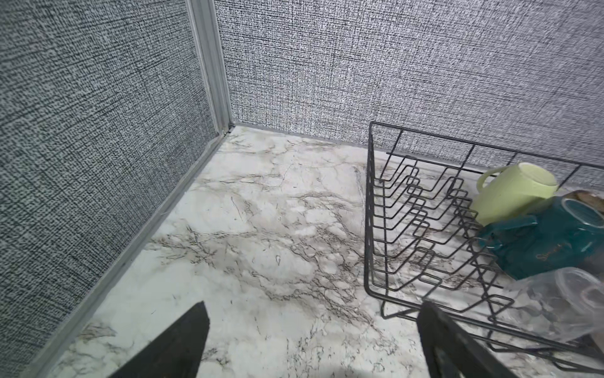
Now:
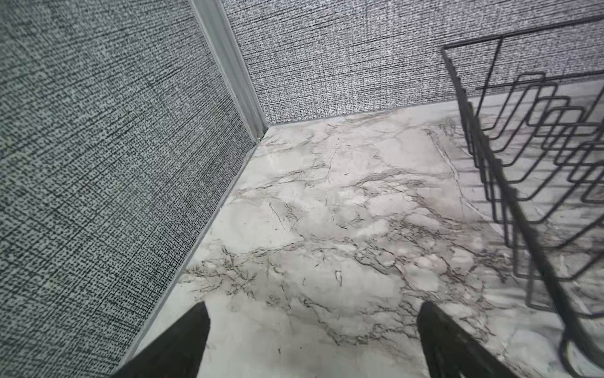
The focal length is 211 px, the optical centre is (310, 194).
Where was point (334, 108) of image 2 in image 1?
[294, 126]
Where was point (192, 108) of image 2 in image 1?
[169, 95]
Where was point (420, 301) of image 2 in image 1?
[324, 278]
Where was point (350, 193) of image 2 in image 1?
[295, 203]
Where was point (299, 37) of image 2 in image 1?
[278, 63]
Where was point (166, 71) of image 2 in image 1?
[154, 59]
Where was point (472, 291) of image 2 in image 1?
[352, 276]
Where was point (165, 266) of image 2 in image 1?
[123, 233]
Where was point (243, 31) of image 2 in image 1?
[229, 38]
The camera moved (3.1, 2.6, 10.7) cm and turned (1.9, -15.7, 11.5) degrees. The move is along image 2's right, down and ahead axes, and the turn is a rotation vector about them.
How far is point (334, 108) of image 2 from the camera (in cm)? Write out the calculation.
In image 1: (294, 126)
Lens distortion: small
Corrected for the turn = (294, 126) rotated by (-1.9, 15.7, -11.5) degrees = (339, 132)
Shift in y = 132 − 108 = 24 px
Pixels from centre = 132 − 194 = -62 px
Depth = (focal length × move down − pixels from centre × move ahead) / shift = (211 × 2.6 − (-62) × 10.7) / 24 = (548.6 − (-663.4)) / 24 = 1212 / 24 = 50.5 cm
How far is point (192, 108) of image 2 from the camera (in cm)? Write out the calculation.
In image 1: (169, 95)
Lens distortion: small, but non-square pixels can throw off triangulation
Depth by eye ≈ 39.0 cm
